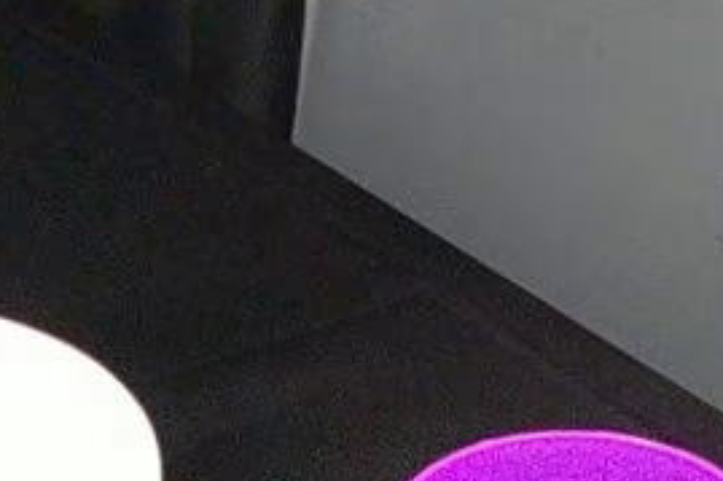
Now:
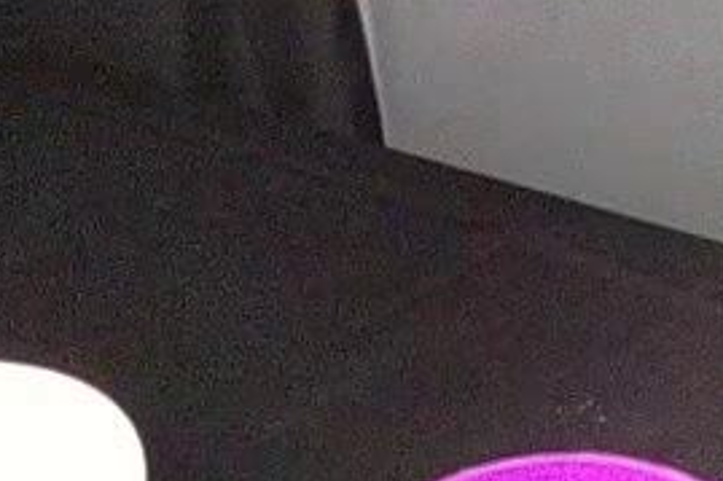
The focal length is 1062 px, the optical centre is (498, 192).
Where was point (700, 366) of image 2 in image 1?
hidden
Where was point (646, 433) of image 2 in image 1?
out of view
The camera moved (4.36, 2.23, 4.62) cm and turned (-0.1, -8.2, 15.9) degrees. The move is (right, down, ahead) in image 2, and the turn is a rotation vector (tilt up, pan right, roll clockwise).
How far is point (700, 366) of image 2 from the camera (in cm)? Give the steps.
Same point in image 1: hidden, so can't triangulate
Depth by eye ~ 35.1 cm
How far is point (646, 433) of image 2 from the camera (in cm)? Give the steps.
Same point in image 1: out of view, so can't triangulate
Depth by eye ~ 32.4 cm
